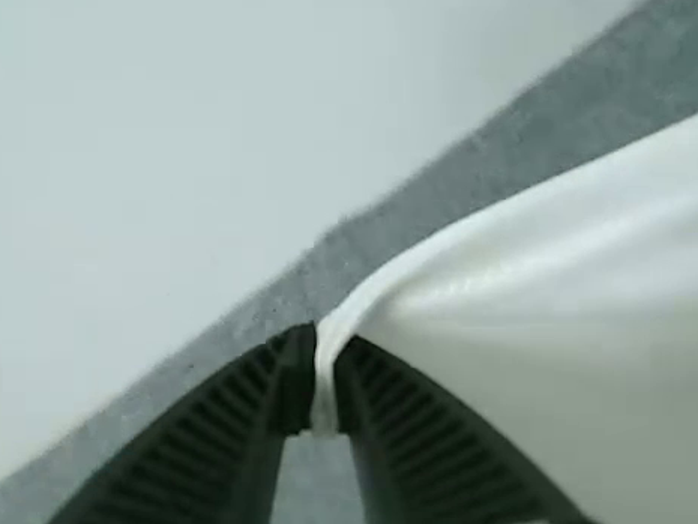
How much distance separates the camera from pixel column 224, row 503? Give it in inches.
3.5 inches, roughly.
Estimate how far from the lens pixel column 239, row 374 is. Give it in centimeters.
Maybe 11.6 centimeters.
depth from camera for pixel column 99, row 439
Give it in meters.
0.451 meters from the camera.
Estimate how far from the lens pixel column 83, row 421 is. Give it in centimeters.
46.6 centimeters from the camera.
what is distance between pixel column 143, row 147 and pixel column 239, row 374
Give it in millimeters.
I get 238 millimeters.
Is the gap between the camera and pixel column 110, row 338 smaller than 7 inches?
no
